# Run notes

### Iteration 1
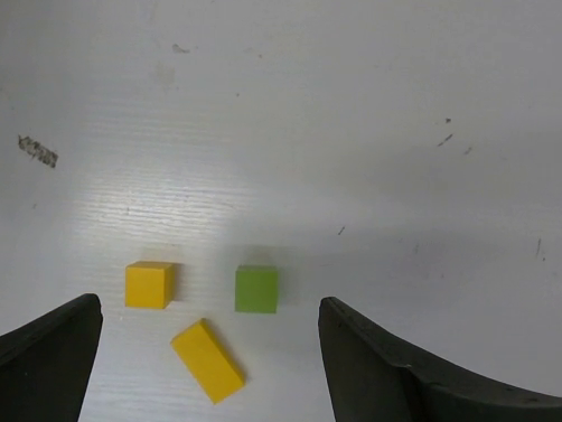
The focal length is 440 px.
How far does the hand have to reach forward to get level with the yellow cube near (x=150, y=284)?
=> 74 millimetres.
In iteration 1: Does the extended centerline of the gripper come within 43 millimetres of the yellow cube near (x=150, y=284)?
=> Nope.

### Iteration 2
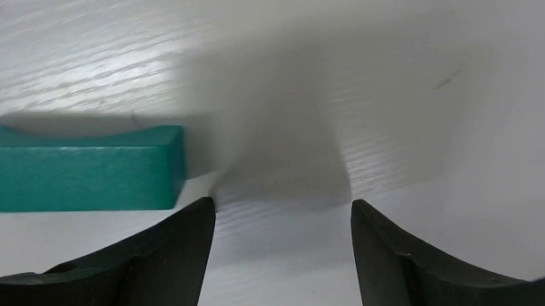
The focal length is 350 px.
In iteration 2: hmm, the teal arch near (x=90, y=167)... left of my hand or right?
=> Left.
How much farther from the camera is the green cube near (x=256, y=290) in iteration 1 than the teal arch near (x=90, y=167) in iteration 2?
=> 145 millimetres.
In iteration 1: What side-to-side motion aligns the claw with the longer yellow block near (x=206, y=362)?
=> Left by 6 millimetres.
